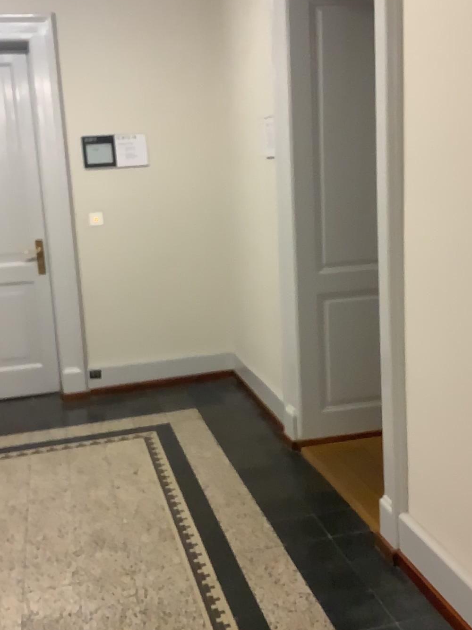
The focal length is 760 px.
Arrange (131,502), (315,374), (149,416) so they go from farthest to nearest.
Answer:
(149,416), (315,374), (131,502)

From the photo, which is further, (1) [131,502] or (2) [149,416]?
(2) [149,416]

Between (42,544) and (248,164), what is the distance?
2408 mm

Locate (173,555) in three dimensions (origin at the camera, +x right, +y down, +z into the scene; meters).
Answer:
(-0.24, 0.94, 3.02)

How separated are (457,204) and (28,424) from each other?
320 centimetres

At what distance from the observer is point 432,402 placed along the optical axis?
2.57 meters

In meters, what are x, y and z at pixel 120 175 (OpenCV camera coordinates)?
(-0.75, -0.91, 4.94)

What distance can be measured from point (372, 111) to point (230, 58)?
4.23ft

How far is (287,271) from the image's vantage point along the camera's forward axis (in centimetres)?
384

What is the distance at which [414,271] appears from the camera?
8.57ft

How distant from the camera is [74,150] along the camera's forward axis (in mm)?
4854

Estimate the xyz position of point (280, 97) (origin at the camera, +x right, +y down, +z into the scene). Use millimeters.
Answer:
(214, -1054, 3657)

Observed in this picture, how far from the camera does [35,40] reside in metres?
4.73

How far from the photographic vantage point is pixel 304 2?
11.7 feet

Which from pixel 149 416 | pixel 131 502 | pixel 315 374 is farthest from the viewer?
pixel 149 416

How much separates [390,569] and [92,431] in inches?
85.4

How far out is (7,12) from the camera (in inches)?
186

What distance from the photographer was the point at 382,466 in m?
2.96

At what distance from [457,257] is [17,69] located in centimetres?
359

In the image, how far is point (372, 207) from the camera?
3837 millimetres

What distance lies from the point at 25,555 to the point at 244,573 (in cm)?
90

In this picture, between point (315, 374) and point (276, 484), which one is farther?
point (315, 374)
